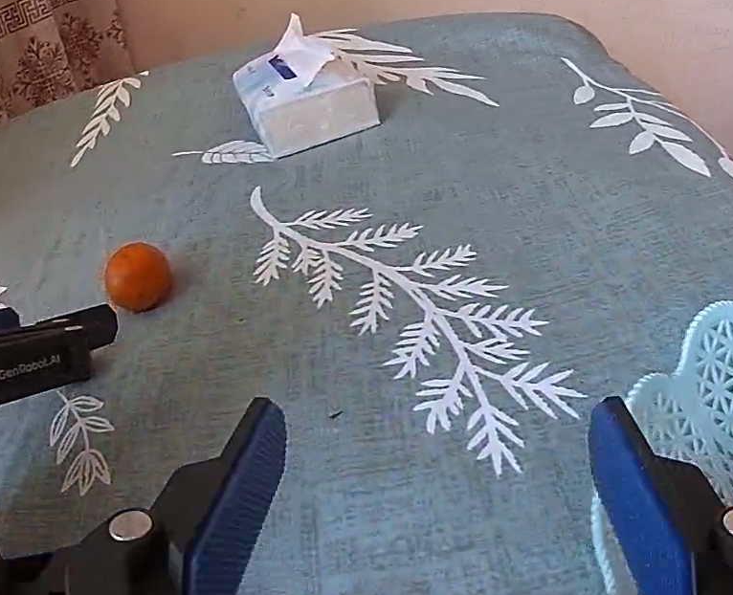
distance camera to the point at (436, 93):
48.2cm
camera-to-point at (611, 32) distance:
113.9cm
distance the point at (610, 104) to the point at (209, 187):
31.3cm
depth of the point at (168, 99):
56.9cm
